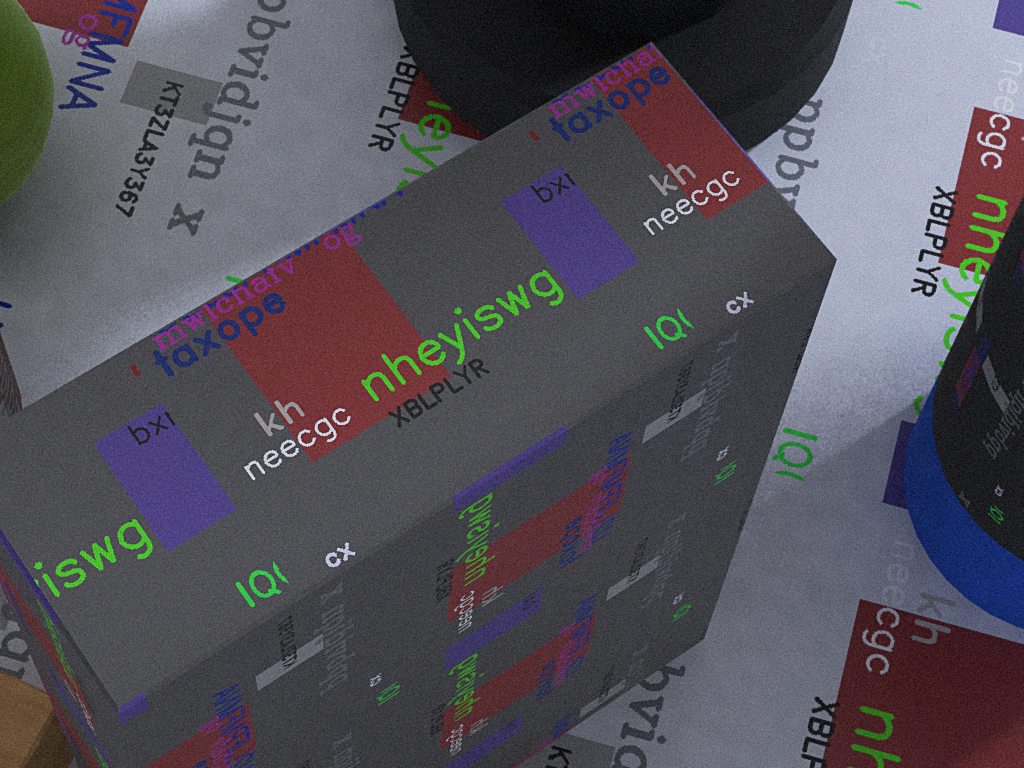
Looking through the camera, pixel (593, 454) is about 453 millimetres away.
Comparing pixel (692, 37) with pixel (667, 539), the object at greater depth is pixel (692, 37).
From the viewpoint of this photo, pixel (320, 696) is 469 millimetres away.
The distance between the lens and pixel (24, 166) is 659 millimetres.
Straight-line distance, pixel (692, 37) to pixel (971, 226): 101 millimetres.
